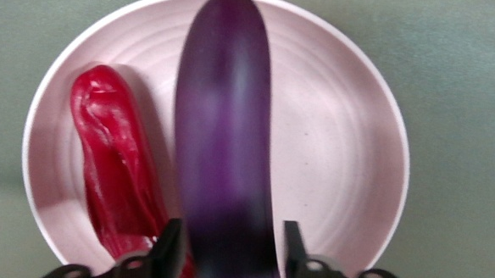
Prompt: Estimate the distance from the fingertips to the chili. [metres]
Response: 0.071 m

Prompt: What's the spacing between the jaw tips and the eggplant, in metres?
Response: 0.071 m

